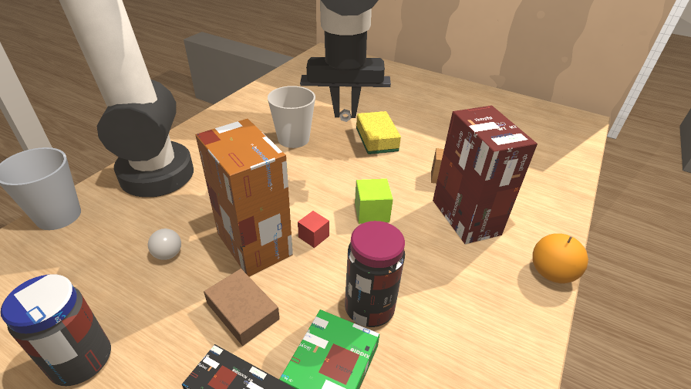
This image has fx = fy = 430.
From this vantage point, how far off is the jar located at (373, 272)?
0.424 meters

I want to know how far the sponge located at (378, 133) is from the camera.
0.747 meters

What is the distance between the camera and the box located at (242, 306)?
0.477 meters

